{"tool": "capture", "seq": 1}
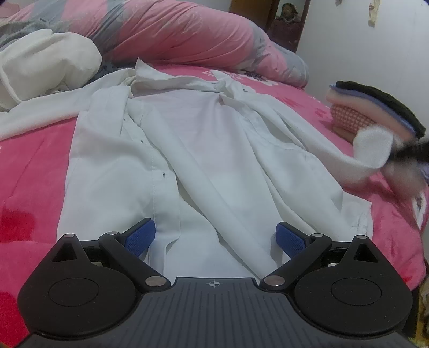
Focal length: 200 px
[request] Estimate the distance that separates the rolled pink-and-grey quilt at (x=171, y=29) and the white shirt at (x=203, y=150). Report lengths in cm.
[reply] 55.0 centimeters.
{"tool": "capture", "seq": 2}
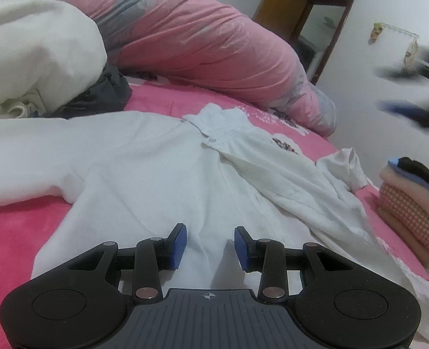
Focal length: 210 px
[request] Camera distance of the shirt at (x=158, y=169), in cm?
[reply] 20.5 centimeters.
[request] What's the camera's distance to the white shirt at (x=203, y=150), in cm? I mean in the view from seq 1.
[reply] 24.6 centimeters.
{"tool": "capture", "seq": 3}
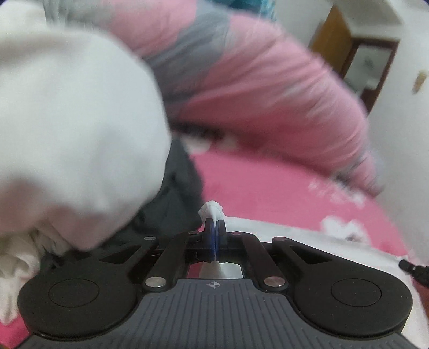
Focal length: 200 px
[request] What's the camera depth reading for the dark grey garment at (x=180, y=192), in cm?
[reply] 18.9 centimeters.
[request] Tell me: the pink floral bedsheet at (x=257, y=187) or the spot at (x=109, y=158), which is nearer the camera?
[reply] The spot at (x=109, y=158).
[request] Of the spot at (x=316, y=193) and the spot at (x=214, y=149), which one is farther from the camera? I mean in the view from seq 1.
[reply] The spot at (x=214, y=149).
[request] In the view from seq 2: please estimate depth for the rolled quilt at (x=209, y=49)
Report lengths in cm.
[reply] 46.5 centimeters.
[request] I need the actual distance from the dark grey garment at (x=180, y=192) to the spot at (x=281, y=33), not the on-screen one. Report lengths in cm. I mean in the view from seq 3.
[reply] 35.8 centimeters.
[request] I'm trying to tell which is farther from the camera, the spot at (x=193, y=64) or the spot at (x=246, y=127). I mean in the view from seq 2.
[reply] The spot at (x=193, y=64).
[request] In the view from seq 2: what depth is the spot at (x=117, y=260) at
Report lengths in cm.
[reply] 8.4 centimeters.
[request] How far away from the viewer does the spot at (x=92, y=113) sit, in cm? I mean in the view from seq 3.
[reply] 9.1 centimeters.
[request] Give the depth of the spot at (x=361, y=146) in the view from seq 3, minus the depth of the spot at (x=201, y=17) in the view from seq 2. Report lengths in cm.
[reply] 8.1 centimeters.
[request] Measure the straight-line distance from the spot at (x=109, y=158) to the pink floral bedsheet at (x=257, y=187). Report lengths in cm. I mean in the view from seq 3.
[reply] 27.0 centimeters.
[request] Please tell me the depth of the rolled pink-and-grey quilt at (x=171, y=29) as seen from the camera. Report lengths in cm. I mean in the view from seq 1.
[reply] 52.3 centimeters.
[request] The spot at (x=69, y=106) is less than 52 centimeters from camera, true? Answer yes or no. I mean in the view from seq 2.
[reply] Yes.
